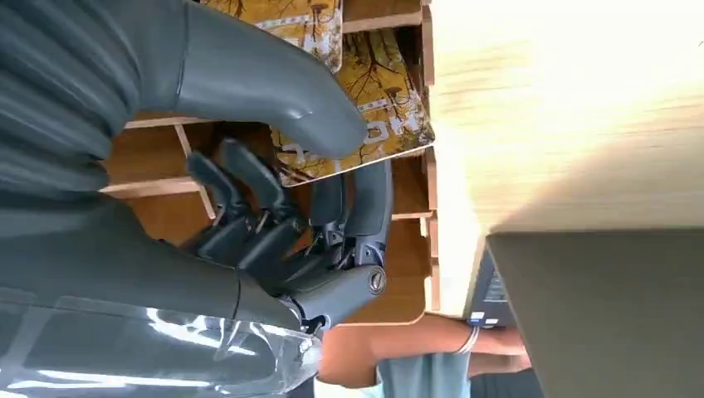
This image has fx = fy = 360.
Which is further into the scene, point x=590, y=55 or point x=632, y=322?
Point x=632, y=322
Tell me: point x=575, y=75 or point x=609, y=150, which is nearer the camera?
Point x=575, y=75
What's the distance from my viewpoint to point x=356, y=331, in inches?
19.5in
